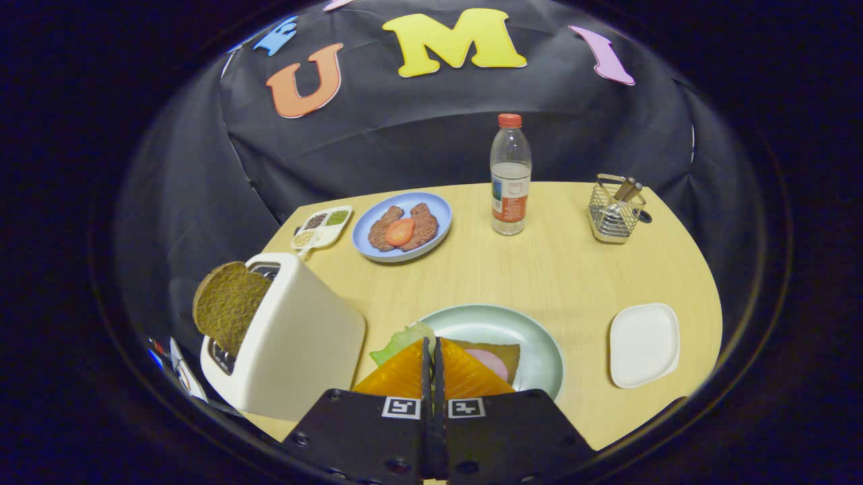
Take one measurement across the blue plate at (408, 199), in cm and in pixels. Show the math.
True span ≈ 20.3 cm
Edges: (353, 242), (451, 213)
Apparent span = √((451 − 353)² + (242 − 213)²) = 102 px
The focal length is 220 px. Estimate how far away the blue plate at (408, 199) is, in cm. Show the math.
Depth = focal length × true span ÷ apparent span = 220 × 20.3 ÷ 102 = 43.8 cm
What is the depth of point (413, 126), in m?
0.529
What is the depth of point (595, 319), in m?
0.216
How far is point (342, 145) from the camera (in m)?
0.577
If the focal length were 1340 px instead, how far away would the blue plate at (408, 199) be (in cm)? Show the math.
Depth = focal length × true span ÷ apparent span = 1340 × 20.3 ÷ 102 = 266.7 cm
